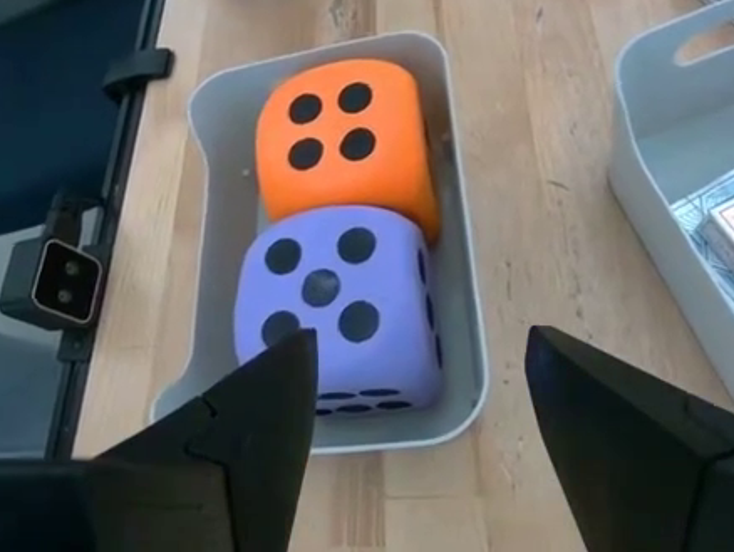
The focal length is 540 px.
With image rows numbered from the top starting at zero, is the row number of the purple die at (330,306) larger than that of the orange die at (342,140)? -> Yes.
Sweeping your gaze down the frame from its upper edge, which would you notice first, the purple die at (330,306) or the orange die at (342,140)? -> The orange die.
